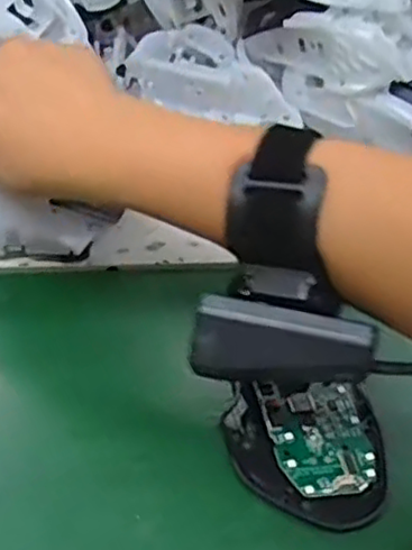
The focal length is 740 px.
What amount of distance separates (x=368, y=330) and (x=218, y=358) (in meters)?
0.06

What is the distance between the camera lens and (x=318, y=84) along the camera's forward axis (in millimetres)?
447

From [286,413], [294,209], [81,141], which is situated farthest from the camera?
[286,413]

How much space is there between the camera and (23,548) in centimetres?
28.2

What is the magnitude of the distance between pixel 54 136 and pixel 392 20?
229mm

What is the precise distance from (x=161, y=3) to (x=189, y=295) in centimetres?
20.4

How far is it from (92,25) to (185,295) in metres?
0.21

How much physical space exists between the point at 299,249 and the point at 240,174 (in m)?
0.04

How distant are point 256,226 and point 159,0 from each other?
25.4 cm

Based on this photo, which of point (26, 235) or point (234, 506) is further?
point (26, 235)

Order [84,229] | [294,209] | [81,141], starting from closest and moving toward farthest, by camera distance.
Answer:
1. [294,209]
2. [81,141]
3. [84,229]

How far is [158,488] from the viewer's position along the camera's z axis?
31.1 cm

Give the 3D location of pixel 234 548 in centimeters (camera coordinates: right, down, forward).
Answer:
(1.1, 11.0, 29.8)

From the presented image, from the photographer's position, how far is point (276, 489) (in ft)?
1.04

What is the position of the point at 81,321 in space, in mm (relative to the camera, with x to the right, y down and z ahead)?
(-64, 24, 380)

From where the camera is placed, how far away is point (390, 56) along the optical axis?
1.369 feet

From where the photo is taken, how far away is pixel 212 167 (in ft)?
0.92

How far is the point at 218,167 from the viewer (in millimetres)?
281

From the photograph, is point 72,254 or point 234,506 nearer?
point 234,506

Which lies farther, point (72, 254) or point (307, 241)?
point (72, 254)

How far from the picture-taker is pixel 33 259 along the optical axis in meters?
0.38

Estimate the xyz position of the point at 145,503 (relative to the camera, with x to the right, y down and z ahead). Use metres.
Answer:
(-0.025, 0.094, 0.304)

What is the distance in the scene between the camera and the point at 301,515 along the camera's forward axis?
12.26 inches
